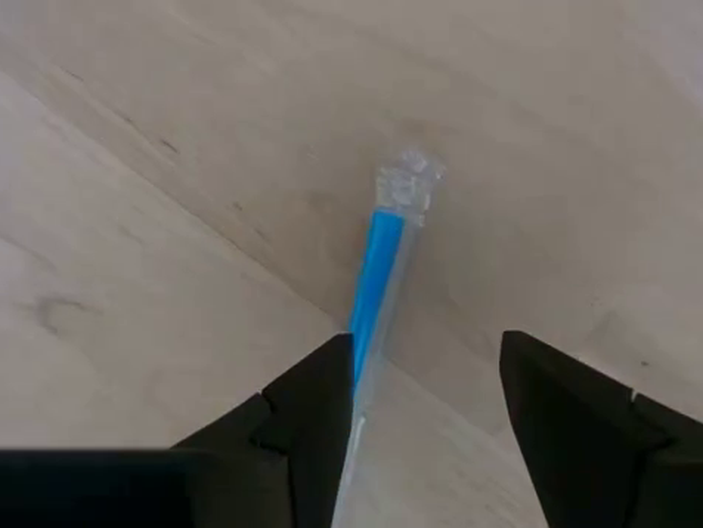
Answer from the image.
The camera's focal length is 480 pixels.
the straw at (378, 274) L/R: Left.
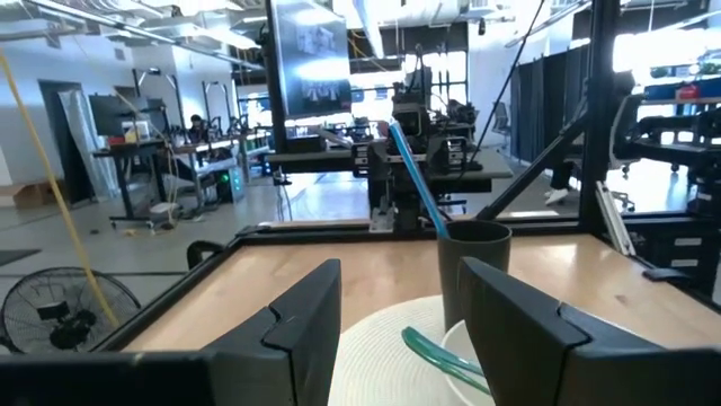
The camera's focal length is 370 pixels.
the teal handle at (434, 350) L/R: Right.
